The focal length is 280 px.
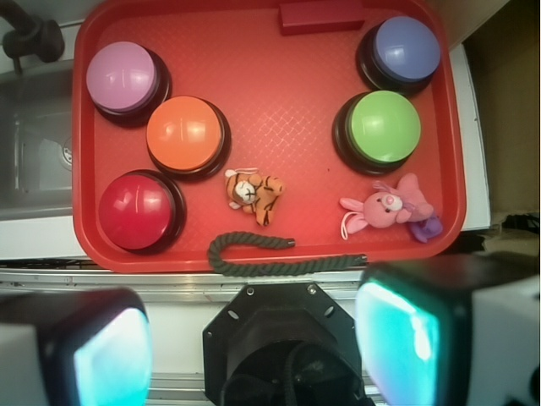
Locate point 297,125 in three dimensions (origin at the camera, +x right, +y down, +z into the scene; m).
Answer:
(0.043, -0.086, 0.294)

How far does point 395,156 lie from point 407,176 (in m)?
0.035

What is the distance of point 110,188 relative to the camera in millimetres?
264

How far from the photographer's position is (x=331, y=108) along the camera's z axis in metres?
0.295

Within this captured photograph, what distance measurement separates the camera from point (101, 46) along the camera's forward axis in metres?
0.296

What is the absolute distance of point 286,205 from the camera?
11.45 inches

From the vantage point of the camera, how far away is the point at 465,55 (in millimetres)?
305

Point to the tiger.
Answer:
[254, 193]

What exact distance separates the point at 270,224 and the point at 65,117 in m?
0.262

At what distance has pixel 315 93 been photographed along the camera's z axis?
0.970ft

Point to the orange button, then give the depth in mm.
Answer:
(183, 133), 259 mm

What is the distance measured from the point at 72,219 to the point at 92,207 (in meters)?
0.029

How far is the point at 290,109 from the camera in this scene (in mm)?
294

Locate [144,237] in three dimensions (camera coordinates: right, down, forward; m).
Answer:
(-0.107, 0.029, 0.262)

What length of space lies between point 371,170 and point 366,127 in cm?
4.4

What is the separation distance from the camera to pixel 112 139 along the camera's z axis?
0.954ft
